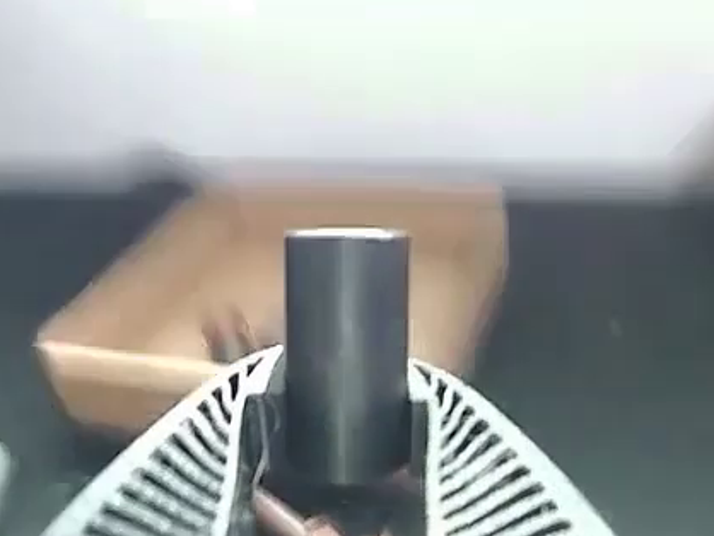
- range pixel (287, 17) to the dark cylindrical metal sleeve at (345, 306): 42.2 centimeters
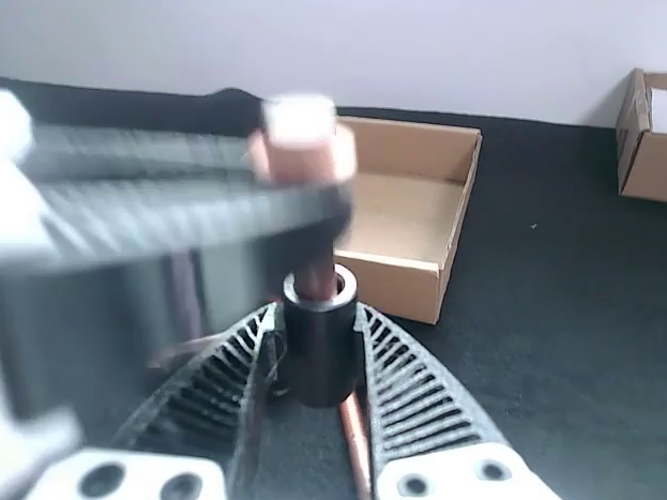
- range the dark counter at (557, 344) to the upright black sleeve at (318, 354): 17.5 centimeters
